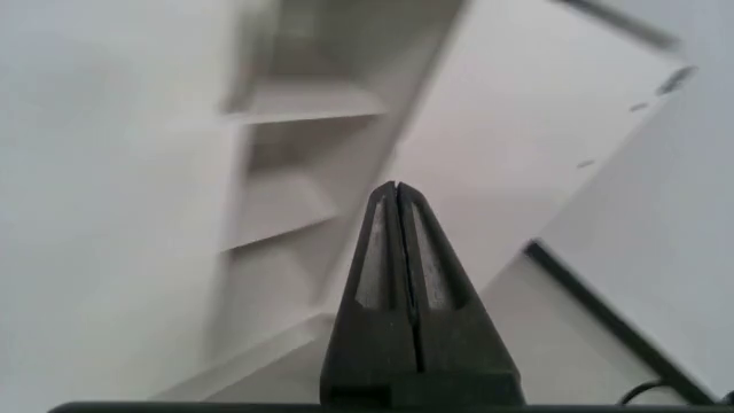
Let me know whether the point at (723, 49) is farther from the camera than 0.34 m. Yes.
